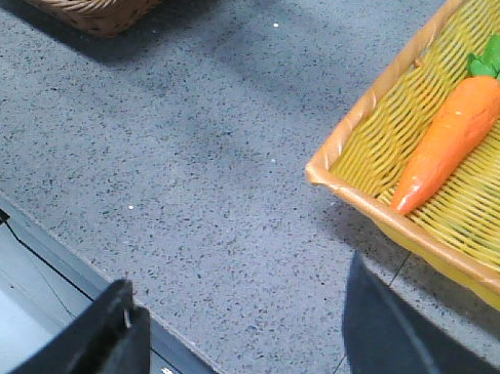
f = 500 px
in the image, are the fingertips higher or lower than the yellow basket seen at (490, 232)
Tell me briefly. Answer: In the image, the fingertips appear lower than the yellow basket seen at (490, 232).
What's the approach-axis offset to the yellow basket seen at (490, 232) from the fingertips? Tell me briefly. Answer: Approximately 21.1 centimetres.
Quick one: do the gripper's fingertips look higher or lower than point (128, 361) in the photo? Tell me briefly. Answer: The gripper's fingertips are higher in the photo.
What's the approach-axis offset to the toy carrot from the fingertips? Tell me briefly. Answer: Approximately 25.8 centimetres.
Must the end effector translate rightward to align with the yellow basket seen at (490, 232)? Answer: Yep.
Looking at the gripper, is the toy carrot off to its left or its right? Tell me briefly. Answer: Right, that's it.
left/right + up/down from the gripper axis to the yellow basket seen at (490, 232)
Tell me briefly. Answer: You'd move 16.9 centimetres right and 8.6 centimetres down.
